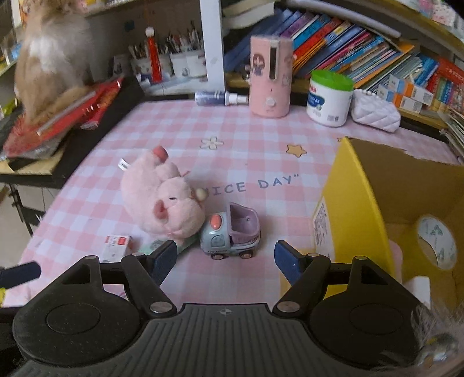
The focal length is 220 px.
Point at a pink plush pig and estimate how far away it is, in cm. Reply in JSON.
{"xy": [158, 198], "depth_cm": 18.3}
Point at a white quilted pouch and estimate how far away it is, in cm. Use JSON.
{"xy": [369, 110], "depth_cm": 35.9}
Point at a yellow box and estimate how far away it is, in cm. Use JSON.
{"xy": [379, 191], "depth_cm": 18.7}
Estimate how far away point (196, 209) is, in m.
0.187
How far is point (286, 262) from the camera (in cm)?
10.9
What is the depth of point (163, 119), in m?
0.431
